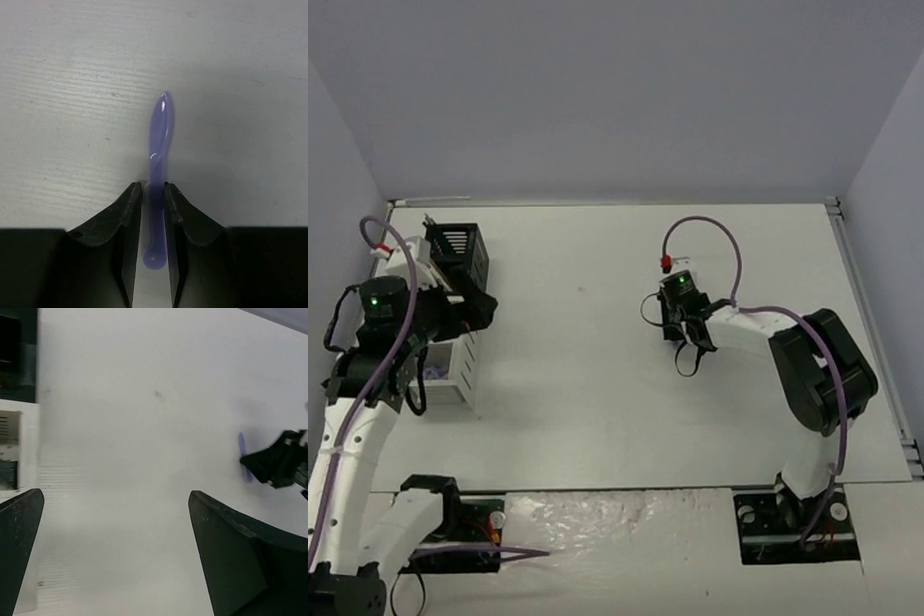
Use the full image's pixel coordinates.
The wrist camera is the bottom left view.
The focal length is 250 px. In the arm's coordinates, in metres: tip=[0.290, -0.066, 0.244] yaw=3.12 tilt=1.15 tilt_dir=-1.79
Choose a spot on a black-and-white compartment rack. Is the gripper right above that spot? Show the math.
Black-and-white compartment rack: pixel (29, 436)
Going straight down, the gripper lands at: (57, 510)
Error right in the picture ≈ -0.049 m
Error up in the picture ≈ 0.061 m
Picture right, in the arm's axes = (cos(yaw), sin(yaw)) = (cos(3.12), sin(3.12)) = (-1.000, 0.022)
Picture up, in the arm's axes = (-sin(yaw), cos(yaw)) = (-0.022, -1.000)
Move = error right × picture right + error up × picture up = -0.049 × (-1.000, 0.022) + 0.061 × (-0.022, -1.000) = (0.048, -0.062) m
Target = tip + move = (0.290, -0.066) + (0.048, -0.062) = (0.338, -0.128) m
Length of the move = √(0.048² + (-0.062)²) = 0.078 m
Lined up (within 0.02 m)? 0.078 ≥ 0.02, so no
